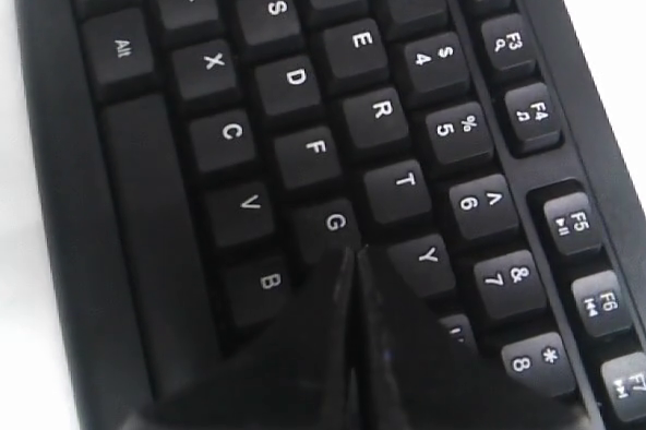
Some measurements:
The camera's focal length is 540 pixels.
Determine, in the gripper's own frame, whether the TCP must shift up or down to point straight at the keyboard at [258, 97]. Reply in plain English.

Go up.

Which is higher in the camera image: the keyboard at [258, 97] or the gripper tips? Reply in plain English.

In the camera image, the keyboard at [258, 97] appears higher than the gripper tips.

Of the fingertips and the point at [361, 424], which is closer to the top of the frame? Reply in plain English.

The fingertips are nearer the top of the frame than the point at [361, 424].

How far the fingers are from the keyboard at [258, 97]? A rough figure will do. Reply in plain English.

It's 58 mm.

